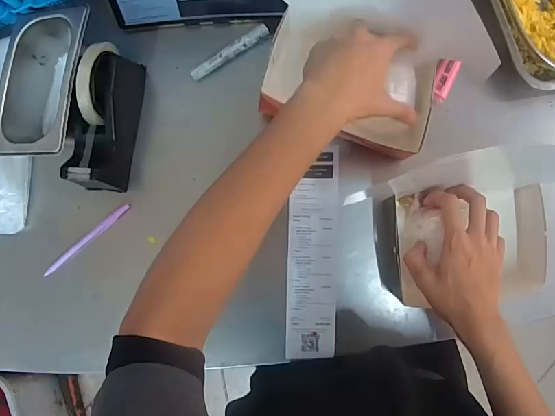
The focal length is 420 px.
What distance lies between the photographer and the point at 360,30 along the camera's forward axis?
363 mm

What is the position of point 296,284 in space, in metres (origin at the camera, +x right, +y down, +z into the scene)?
(0.021, 0.086, 0.471)

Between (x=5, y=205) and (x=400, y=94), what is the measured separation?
1.603ft

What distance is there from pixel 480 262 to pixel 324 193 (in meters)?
0.188

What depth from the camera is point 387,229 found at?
1.525 ft

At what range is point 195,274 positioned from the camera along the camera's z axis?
0.926ft

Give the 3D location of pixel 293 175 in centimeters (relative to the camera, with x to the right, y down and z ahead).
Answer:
(1.1, -2.4, 31.2)

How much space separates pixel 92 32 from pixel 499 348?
59.8 centimetres

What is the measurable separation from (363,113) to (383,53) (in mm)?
69

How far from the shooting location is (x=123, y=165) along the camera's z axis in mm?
482

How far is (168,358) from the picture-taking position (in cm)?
29.6

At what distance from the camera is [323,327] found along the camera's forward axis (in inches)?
18.20

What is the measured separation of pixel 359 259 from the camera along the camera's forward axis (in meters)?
0.465

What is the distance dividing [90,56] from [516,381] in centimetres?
53.0

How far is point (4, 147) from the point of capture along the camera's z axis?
399mm

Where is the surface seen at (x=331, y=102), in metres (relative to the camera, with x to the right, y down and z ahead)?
(0.042, -0.082, 0.319)

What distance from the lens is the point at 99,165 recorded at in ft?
1.450
